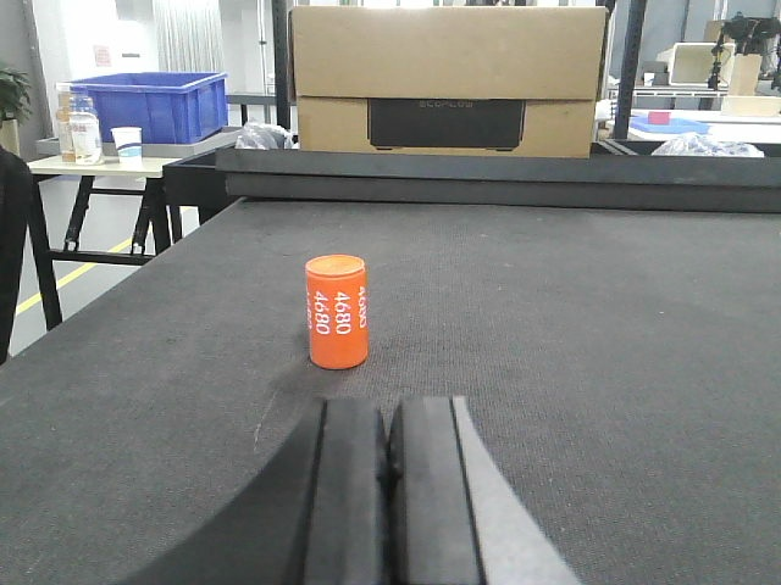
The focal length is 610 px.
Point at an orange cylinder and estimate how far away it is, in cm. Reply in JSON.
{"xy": [336, 312], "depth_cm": 45.0}
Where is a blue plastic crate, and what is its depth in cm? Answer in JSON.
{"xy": [151, 105], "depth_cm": 158.2}
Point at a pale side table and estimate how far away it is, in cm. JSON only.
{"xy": [101, 170], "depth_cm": 144.3}
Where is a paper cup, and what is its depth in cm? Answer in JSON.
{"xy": [126, 144], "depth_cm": 150.3}
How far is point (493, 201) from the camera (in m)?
0.959
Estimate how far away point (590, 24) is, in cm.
89.3
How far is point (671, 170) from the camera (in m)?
0.920
